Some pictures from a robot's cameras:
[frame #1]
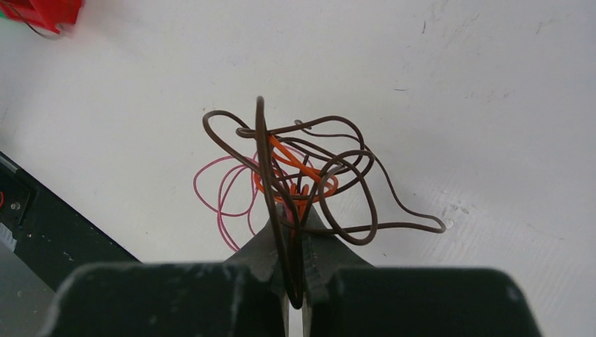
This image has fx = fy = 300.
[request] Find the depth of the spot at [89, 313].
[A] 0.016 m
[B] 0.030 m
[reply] [B]
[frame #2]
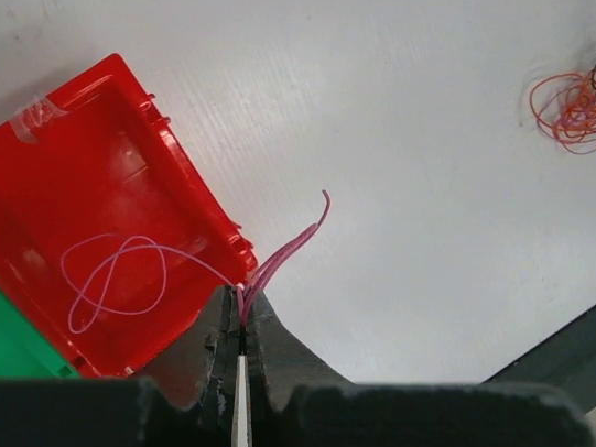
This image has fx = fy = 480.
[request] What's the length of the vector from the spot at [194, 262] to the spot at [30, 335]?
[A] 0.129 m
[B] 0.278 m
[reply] [A]
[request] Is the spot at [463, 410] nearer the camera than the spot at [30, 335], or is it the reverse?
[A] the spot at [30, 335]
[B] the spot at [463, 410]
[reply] [B]
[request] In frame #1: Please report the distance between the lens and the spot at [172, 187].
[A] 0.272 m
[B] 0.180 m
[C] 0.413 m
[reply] [C]
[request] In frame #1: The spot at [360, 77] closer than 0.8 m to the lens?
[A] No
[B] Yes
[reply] [B]
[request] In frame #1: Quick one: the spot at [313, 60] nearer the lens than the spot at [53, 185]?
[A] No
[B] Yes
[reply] [B]
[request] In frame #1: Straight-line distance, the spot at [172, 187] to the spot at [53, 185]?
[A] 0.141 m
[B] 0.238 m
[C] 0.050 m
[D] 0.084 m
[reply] [B]
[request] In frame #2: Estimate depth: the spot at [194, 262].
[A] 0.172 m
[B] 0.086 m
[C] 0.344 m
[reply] [C]
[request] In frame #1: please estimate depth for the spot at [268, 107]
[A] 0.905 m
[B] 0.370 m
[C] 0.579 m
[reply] [B]
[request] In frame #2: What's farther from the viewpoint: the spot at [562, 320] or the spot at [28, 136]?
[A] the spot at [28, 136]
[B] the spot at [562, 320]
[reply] [B]
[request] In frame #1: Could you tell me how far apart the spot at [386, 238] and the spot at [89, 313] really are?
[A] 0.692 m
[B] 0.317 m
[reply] [B]
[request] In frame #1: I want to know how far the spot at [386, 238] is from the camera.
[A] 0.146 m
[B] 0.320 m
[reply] [B]
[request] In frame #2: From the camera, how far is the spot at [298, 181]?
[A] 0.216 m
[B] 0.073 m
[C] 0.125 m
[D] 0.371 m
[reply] [D]
